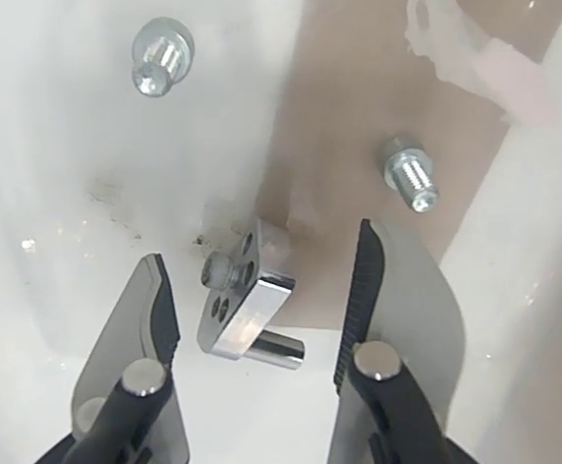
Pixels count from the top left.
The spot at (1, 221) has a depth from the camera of 12.3 cm.
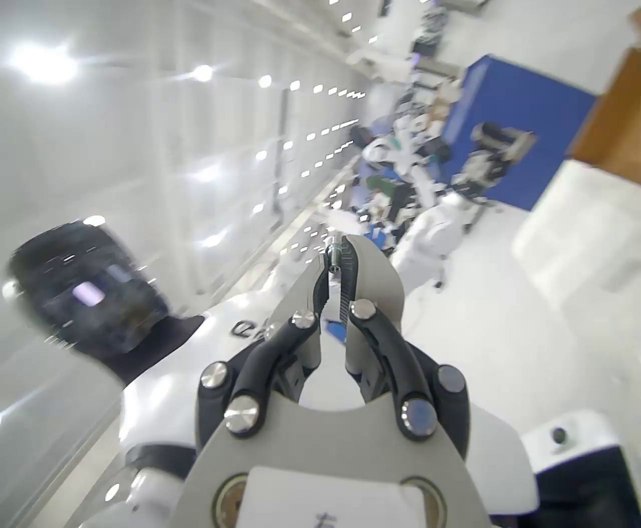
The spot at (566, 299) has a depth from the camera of 35.5 cm.
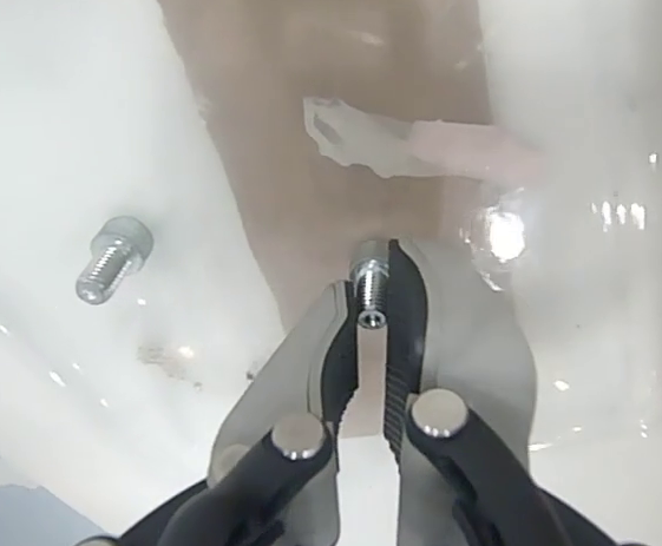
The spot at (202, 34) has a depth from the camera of 10.9 cm.
